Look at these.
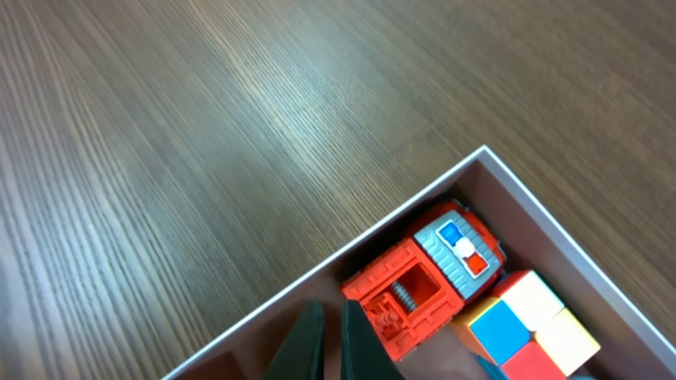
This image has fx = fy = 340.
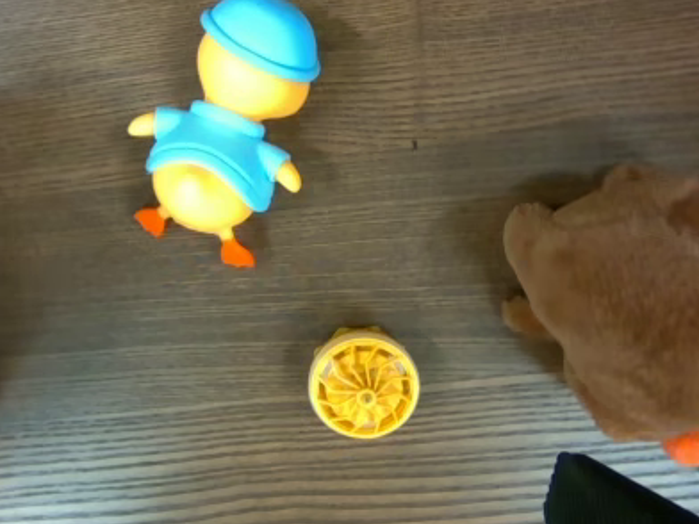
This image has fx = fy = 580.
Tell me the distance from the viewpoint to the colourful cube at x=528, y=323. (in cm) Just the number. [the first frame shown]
18.0

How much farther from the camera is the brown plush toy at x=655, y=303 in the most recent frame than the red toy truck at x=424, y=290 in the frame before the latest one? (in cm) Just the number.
4.1

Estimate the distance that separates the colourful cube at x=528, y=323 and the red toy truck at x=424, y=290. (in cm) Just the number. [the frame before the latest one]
6.1

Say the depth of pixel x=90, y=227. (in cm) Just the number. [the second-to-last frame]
26.7

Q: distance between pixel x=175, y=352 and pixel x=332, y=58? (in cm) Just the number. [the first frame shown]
25.7

